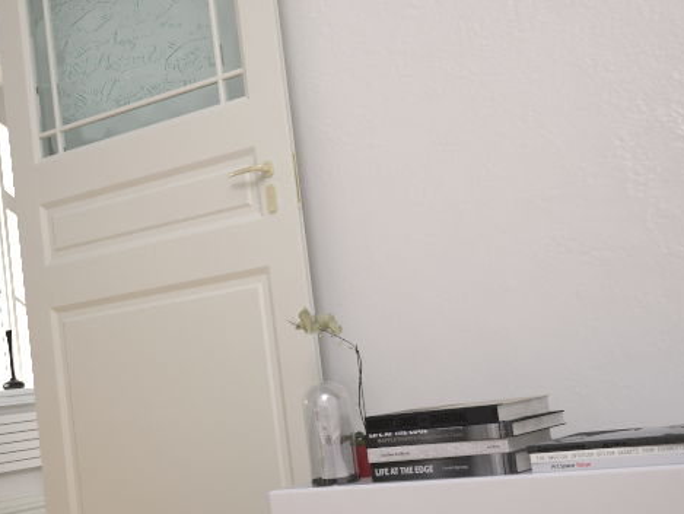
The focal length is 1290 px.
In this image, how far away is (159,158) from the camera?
3.59 meters

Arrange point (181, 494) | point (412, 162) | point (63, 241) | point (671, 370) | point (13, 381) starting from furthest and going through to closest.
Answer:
point (13, 381), point (63, 241), point (181, 494), point (412, 162), point (671, 370)

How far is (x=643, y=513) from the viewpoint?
248cm

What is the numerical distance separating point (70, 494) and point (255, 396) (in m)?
0.80

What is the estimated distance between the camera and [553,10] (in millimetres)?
3145

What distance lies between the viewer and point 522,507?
8.55 feet

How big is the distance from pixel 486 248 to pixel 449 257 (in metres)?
0.10

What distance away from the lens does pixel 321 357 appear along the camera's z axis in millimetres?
3468

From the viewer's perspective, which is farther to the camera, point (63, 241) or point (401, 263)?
point (63, 241)

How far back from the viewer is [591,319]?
10.1 ft

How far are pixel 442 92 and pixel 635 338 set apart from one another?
78cm

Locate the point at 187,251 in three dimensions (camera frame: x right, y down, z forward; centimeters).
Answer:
(-43, -1, 353)

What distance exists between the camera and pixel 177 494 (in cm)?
356

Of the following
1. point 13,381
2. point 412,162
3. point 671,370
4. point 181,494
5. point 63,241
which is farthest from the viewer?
point 13,381

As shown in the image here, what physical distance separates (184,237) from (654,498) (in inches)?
61.6

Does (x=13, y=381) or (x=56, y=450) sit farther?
(x=13, y=381)

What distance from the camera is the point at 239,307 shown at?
3.43m

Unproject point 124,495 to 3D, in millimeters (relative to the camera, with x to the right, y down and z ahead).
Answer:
(-626, 687, 3688)

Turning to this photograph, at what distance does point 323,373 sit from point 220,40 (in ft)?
3.08

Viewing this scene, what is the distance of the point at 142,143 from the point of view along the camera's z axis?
364cm

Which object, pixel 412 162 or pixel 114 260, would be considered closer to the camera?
pixel 412 162

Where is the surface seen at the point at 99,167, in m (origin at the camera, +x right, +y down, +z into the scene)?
(-0.71, -0.26, 3.74)

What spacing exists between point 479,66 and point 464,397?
827 mm
